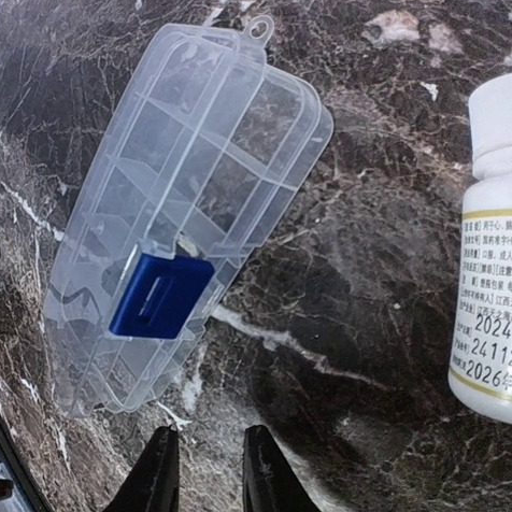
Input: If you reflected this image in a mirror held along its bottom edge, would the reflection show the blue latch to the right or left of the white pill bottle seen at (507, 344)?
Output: left
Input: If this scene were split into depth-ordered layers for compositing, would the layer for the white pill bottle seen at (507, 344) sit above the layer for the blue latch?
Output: yes
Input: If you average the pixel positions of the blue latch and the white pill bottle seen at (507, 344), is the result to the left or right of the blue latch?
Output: right
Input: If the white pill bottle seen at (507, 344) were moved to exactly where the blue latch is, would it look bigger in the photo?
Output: no
